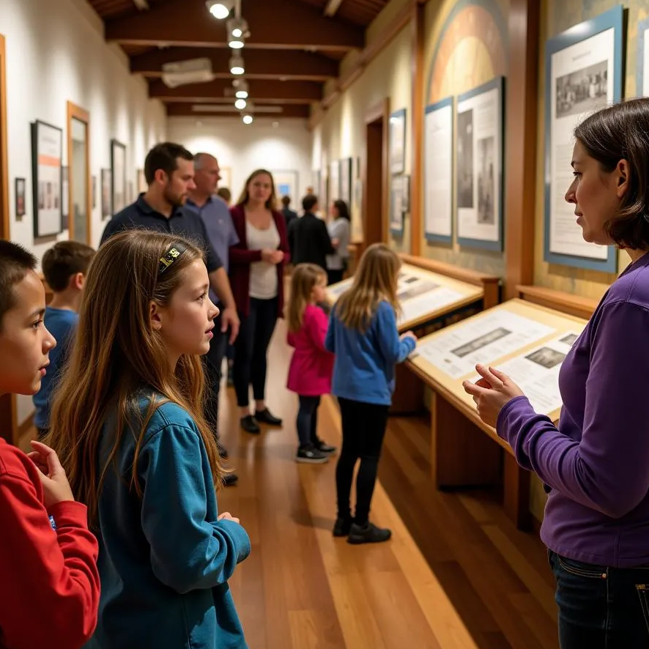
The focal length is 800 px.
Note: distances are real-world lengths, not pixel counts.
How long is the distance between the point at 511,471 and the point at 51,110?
4926 millimetres

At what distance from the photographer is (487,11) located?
196 inches

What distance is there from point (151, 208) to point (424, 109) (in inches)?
141

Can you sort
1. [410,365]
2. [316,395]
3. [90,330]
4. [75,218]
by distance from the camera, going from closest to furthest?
[90,330], [410,365], [316,395], [75,218]

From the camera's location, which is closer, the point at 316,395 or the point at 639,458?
the point at 639,458

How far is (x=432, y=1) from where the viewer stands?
6446 mm

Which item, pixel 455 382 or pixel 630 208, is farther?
pixel 455 382

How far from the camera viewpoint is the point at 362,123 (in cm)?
1038

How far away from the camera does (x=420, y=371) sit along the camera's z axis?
3912 mm

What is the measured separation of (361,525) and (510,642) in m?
1.08

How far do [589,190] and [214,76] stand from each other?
38.5 feet

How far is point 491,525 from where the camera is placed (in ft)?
13.2

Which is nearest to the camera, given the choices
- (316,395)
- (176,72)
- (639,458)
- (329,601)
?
(639,458)

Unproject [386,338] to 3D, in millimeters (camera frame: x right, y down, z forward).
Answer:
(286, 66, 3696)

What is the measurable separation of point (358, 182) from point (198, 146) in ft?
32.1

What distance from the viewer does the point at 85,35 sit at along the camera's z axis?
27.9ft

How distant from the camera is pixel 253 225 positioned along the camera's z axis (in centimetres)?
536

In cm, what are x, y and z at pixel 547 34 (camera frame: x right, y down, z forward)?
(114, -148, 406)

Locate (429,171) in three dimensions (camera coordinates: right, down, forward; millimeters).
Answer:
(867, -1260, 6586)

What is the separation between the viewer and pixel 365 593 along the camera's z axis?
3.32m

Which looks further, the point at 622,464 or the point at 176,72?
the point at 176,72

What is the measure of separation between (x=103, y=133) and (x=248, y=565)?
291 inches

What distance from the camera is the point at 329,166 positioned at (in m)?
14.3
